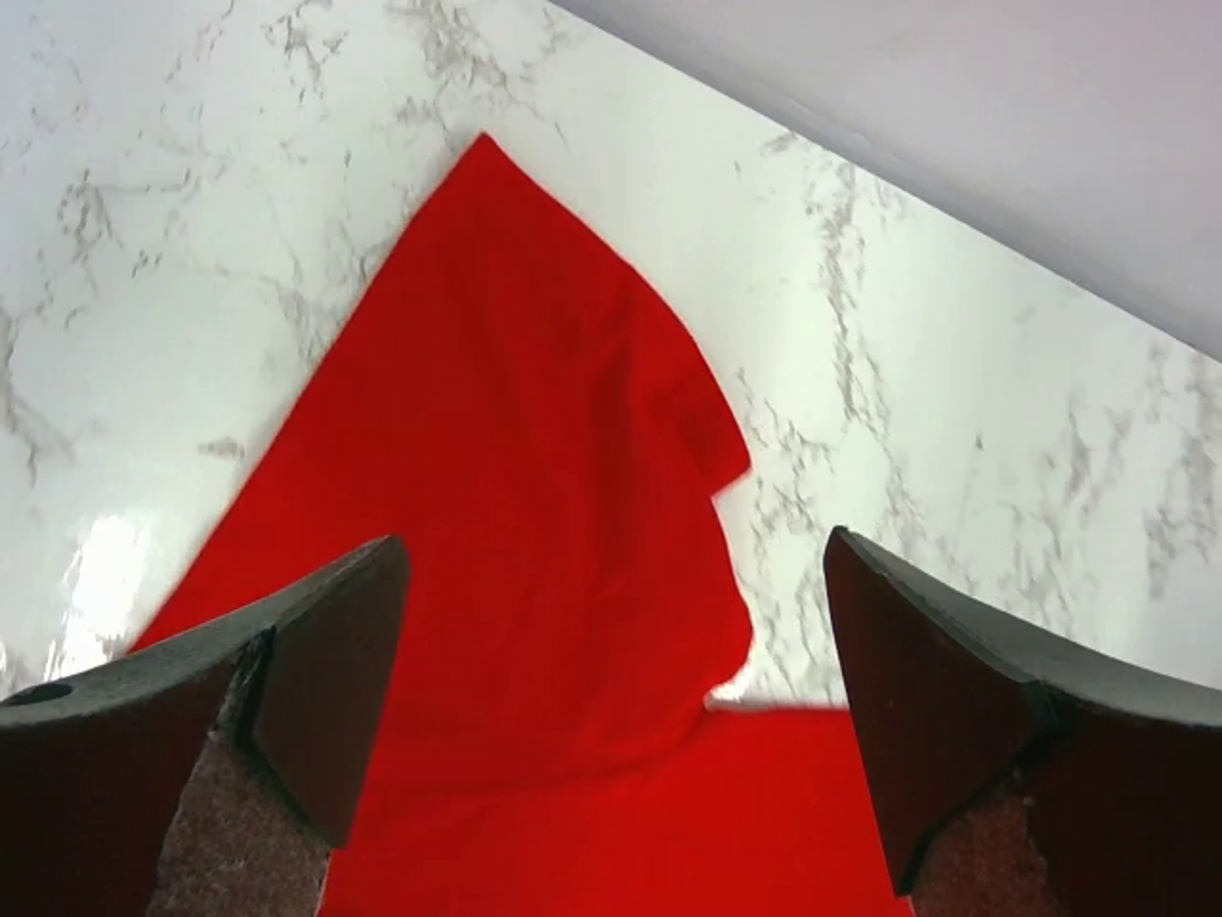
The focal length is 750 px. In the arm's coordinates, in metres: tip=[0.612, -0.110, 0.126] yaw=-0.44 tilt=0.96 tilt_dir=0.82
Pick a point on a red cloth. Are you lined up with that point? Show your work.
Red cloth: at (516, 411)
Going straight down, the gripper lands at: (486, 523)
Offset right in the image: about 0.010 m
Offset up in the image: about 0.037 m
Image right, in the arm's axes = (cos(yaw), sin(yaw)) = (cos(-0.44), sin(-0.44)) = (0.905, -0.426)
Image up, in the arm's axes = (-sin(yaw), cos(yaw)) = (0.426, 0.905)
Move = offset right * image right + offset up * image up = 0.010 * (0.905, -0.426) + 0.037 * (0.426, 0.905) = (0.025, 0.029) m
Goal = tip + move = (0.612, -0.110) + (0.025, 0.029) = (0.637, -0.081) m
Distance to move = sqrt(0.025^2 + 0.029^2) = 0.038 m
Lined up (within 0.02 m)? 0.038 >= 0.02, so no
